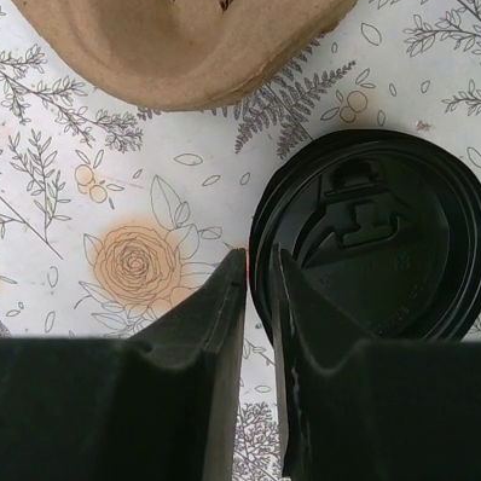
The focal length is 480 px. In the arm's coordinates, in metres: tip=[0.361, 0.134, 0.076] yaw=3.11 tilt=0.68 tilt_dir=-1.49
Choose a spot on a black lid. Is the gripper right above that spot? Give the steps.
Black lid: pixel (381, 216)
Spot straight below the gripper: (262, 246)
Offset right in the picture ≈ 0.042 m
Offset up in the picture ≈ 0.008 m
Picture right, in the arm's axes = (cos(yaw), sin(yaw)) = (cos(3.11), sin(3.11)) = (-1.000, 0.032)
Picture up, in the arm's axes = (-sin(yaw), cos(yaw)) = (-0.032, -1.000)
Move = offset right × picture right + offset up × picture up = 0.042 × (-1.000, 0.032) + 0.008 × (-0.032, -1.000) = (-0.042, -0.007) m
Target = tip + move = (0.361, 0.134) + (-0.042, -0.007) = (0.319, 0.127) m
Distance to move = √((-0.042)² + (-0.007)²) = 0.043 m
Lined up (within 0.02 m)? 0.043 ≥ 0.02, so no
